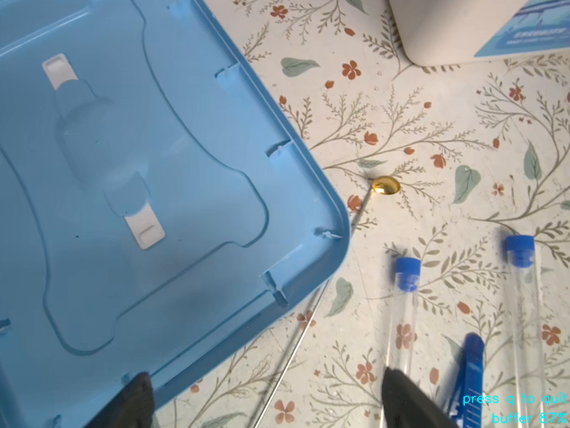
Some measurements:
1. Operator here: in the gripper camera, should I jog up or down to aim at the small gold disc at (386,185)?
Shift up.
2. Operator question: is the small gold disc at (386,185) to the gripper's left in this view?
no
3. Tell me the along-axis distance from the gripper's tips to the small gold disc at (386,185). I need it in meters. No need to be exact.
Looks like 0.13 m.
